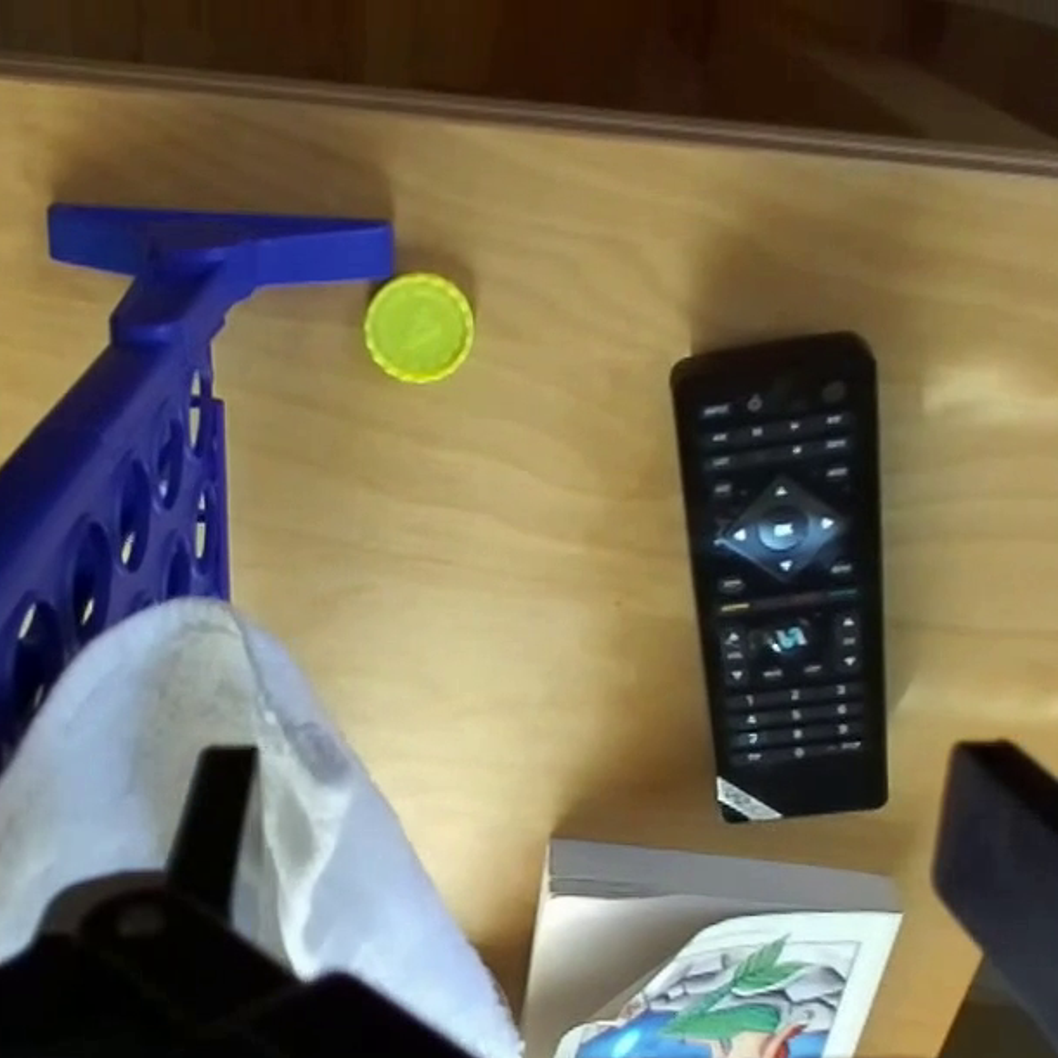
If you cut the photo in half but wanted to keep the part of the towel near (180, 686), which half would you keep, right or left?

Left.

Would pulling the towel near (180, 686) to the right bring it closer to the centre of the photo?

Yes.

